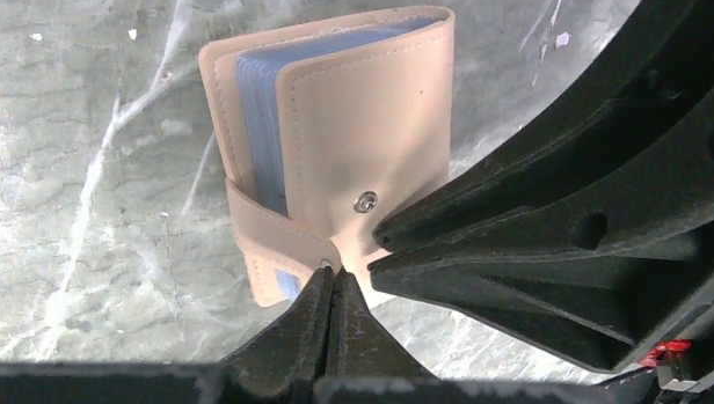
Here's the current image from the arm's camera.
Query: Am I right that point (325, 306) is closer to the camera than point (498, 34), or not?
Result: yes
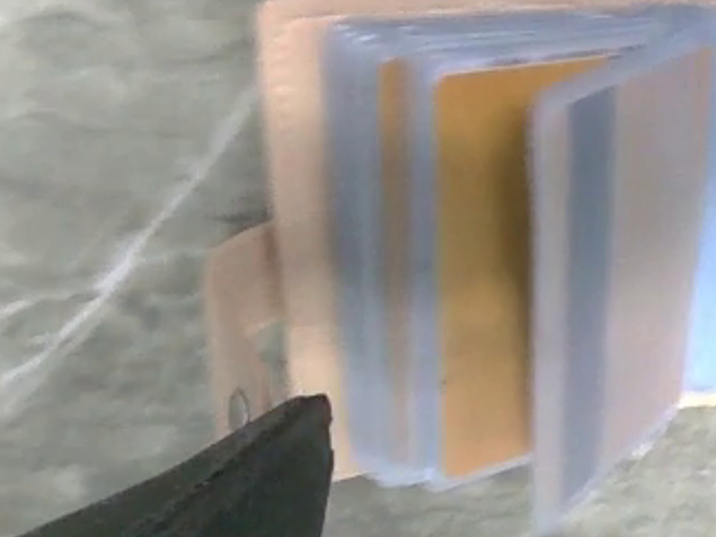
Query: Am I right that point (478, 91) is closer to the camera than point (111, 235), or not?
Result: yes
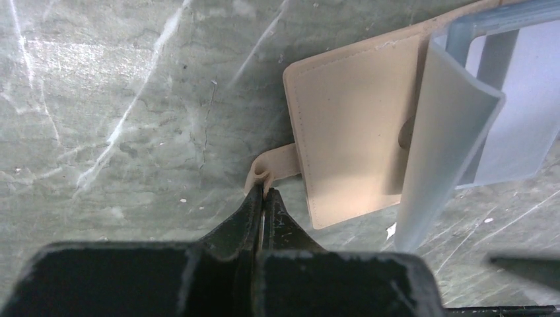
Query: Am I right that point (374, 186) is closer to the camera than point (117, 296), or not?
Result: no
